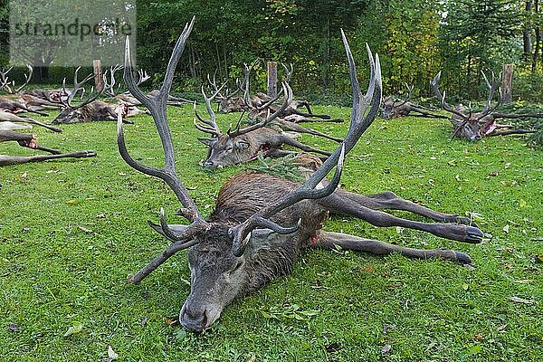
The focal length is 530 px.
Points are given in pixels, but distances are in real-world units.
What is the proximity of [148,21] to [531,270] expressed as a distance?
20.6 meters

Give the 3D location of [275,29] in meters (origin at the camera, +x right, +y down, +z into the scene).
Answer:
(0.15, -5.50, 19.09)

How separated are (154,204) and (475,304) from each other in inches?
126

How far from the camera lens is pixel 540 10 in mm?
19703

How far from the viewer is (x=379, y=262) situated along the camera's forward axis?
369 centimetres

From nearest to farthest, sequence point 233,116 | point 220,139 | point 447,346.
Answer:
point 447,346, point 220,139, point 233,116

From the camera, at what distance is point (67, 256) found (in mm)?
3881

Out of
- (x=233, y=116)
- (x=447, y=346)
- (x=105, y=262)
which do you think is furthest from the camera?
(x=233, y=116)

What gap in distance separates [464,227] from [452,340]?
4.72 feet

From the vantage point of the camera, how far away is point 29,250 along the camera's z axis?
4.00 metres

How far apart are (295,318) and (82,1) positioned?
78.2 feet

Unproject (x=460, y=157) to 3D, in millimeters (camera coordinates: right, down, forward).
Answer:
(2744, -349, 7656)

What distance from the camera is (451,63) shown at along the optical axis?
16.5 m

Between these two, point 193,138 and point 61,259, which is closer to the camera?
point 61,259

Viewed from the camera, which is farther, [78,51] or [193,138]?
[78,51]

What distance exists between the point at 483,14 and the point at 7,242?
596 inches

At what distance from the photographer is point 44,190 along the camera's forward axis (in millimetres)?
5746

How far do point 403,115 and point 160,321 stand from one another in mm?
10808

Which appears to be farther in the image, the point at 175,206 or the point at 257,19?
the point at 257,19

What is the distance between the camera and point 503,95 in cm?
1357

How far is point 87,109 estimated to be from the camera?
12.7 metres

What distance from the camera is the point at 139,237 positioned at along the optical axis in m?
4.26

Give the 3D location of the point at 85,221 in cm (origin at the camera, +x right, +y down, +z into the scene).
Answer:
(-166, 36, 470)
